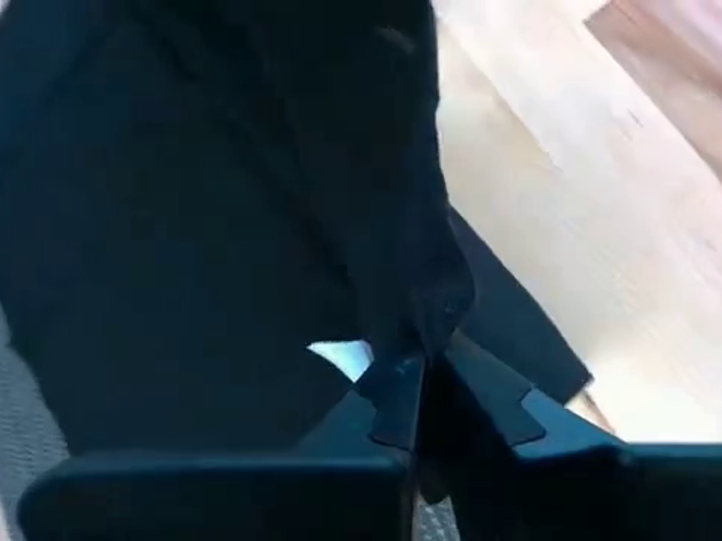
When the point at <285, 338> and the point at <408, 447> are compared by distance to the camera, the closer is the point at <408, 447>.
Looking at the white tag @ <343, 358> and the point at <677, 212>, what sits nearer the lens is the point at <677, 212>.
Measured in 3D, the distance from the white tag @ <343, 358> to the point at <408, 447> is 198 millimeters.
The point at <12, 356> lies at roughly 371 millimeters from the camera.
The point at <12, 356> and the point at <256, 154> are 248 millimeters apart.
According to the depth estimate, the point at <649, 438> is 193 millimeters from the camera.
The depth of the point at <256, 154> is 285 millimeters.
